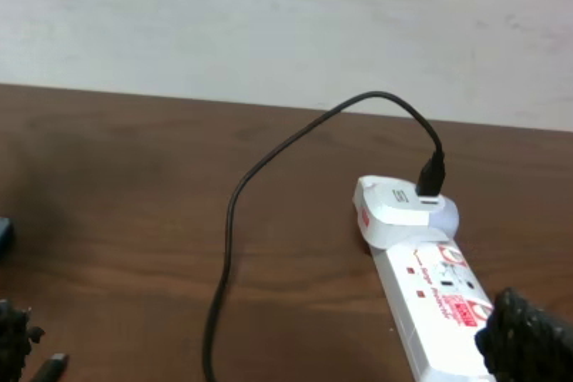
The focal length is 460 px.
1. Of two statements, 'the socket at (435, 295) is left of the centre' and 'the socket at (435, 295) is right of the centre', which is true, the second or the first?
the second
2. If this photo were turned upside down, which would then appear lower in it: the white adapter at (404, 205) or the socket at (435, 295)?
the white adapter
